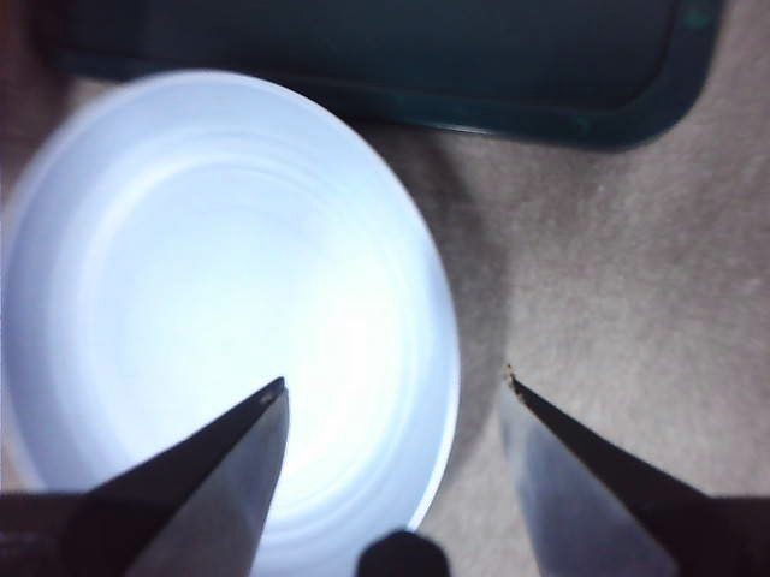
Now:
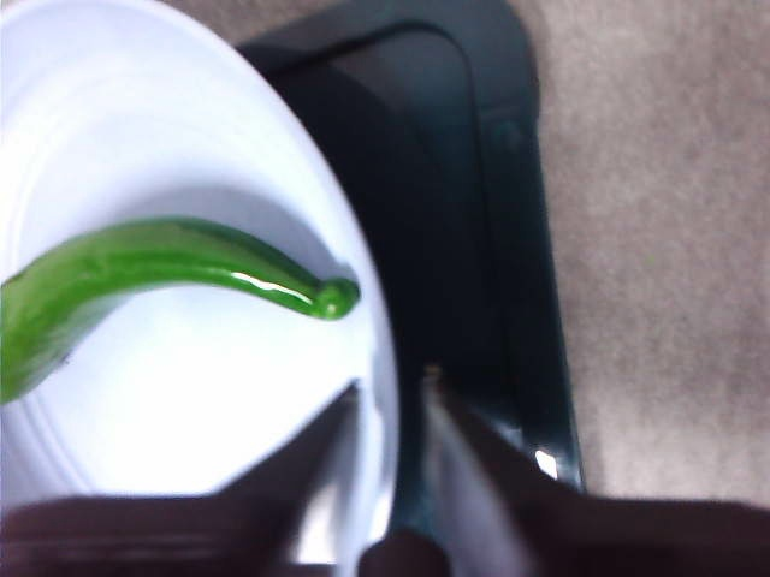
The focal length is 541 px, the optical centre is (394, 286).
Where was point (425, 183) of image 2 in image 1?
out of view
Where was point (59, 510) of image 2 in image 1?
on the gripper
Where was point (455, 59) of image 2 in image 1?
out of view
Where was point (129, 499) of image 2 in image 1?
on the gripper
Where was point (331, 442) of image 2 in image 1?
on the gripper
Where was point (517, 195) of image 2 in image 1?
out of view
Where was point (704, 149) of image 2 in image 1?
out of view
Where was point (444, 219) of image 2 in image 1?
out of view
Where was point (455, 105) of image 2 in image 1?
out of view
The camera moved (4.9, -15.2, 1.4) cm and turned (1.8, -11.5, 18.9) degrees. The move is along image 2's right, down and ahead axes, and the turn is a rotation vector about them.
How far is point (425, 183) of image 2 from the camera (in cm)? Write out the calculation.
Match in image 1: out of view, so can't triangulate
Estimated depth ≈ 13.6 cm
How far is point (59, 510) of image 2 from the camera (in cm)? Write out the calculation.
Match in image 1: it moves with the camera, so can't triangulate
Estimated depth ≈ 5.6 cm
